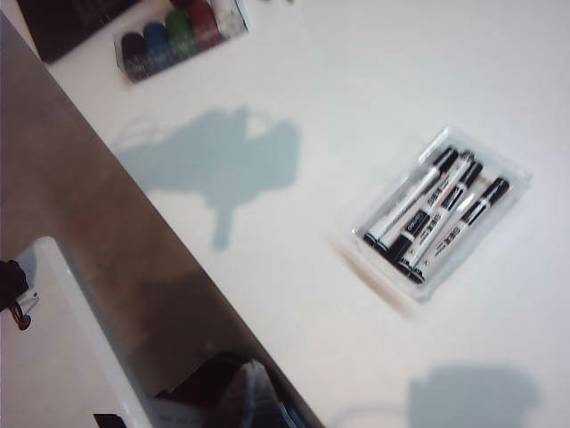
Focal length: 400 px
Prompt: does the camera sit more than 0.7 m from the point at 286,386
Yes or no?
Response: no

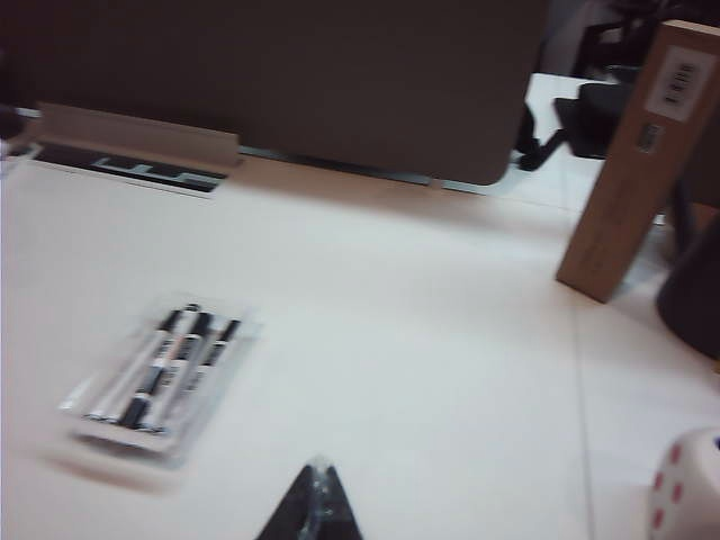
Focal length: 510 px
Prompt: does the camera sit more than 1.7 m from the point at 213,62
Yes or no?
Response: no

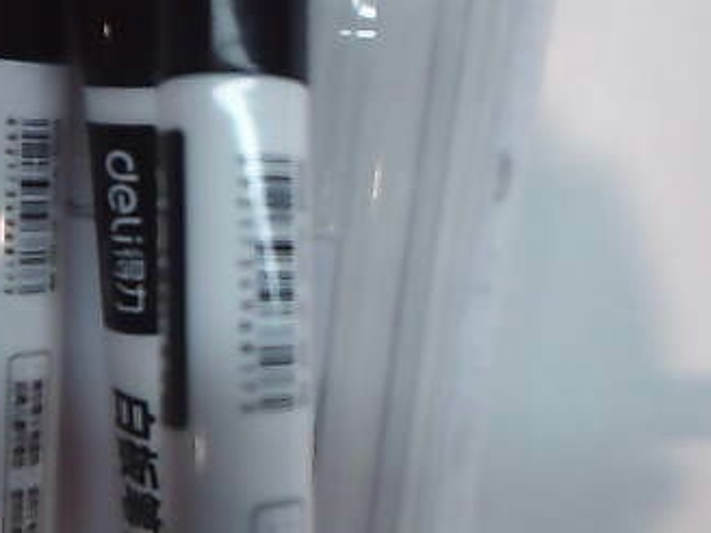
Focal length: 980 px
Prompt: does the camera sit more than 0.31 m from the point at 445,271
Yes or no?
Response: no

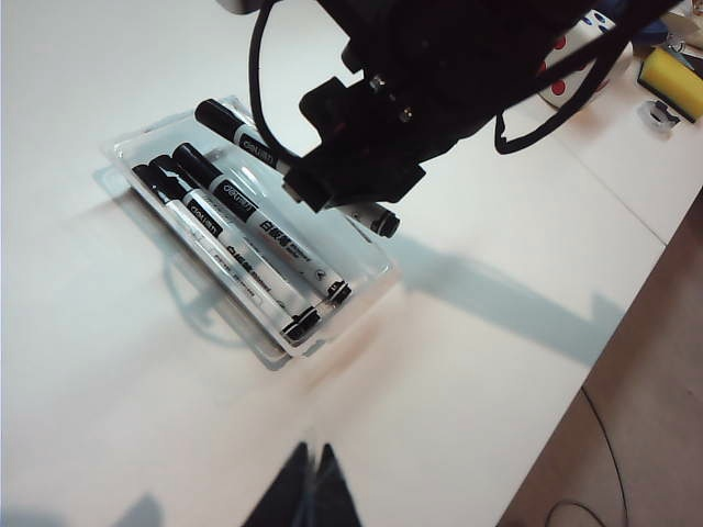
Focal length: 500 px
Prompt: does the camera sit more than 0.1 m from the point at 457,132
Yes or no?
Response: yes

